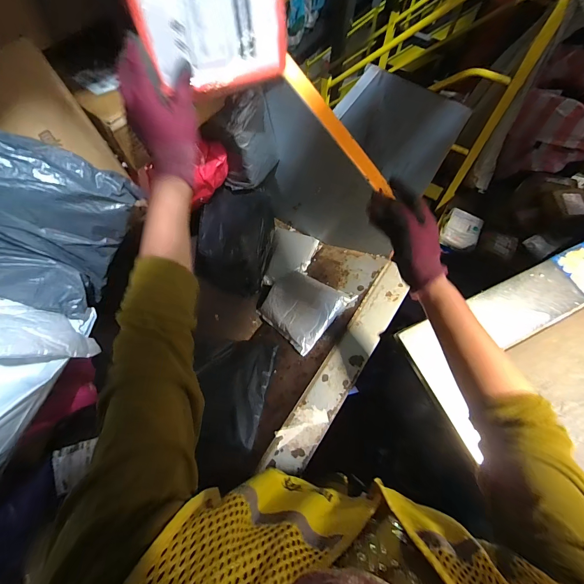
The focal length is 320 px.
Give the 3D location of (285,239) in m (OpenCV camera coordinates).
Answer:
(-0.016, -0.134, 0.817)

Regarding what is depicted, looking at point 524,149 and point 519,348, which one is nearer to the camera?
point 519,348

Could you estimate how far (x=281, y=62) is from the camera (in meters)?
0.437

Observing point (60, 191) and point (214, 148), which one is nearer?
point (60, 191)

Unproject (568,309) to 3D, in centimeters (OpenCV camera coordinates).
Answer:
(55.0, 3.4, 63.2)

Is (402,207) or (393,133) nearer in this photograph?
(402,207)

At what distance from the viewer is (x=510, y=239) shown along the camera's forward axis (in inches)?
61.62

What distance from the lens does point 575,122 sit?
1428 mm

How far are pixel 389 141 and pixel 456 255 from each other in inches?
28.22

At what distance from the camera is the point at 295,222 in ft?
2.725

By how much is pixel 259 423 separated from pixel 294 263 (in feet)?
1.230

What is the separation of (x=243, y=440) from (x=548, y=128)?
1.912 meters

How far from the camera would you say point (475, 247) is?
1.645 meters

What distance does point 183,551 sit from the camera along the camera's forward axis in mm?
208

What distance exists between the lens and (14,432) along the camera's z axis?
0.366 meters

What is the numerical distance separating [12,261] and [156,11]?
0.313 meters

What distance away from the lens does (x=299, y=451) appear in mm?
543

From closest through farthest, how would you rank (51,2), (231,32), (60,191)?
1. (60,191)
2. (231,32)
3. (51,2)

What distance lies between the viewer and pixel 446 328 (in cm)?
41.7

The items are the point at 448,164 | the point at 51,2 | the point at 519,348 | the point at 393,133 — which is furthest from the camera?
the point at 448,164

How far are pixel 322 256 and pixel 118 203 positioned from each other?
505mm

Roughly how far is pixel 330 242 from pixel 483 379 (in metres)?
0.503

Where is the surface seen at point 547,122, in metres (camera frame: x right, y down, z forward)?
(1.208, -0.800, 1.503)
